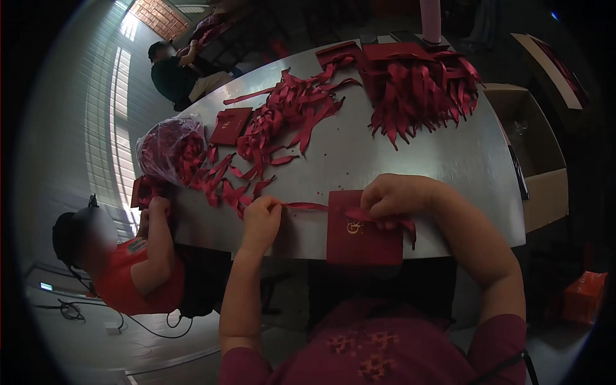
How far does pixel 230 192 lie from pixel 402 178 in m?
0.417

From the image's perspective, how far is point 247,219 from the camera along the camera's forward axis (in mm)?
345

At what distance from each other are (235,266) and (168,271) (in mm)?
290

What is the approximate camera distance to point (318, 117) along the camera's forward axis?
456 millimetres

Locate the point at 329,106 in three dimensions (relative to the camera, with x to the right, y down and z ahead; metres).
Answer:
(0.034, -0.239, 0.442)

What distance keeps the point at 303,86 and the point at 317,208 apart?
0.345 meters

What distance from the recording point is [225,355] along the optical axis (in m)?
0.249

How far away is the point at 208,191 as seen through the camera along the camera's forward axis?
0.525m

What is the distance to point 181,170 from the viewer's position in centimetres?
57.1

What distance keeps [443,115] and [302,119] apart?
344mm

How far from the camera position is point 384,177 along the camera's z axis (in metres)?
0.284

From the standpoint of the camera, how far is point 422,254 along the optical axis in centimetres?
36.9

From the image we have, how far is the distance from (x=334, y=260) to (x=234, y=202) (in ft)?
0.965

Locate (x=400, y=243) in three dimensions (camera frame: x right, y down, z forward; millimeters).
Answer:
(150, 71, 325)

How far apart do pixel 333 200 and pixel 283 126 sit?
0.267 meters

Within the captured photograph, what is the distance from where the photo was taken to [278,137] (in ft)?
1.654

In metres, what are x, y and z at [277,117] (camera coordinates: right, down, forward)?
(-0.097, -0.220, 0.460)

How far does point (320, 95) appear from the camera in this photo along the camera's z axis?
17.87 inches
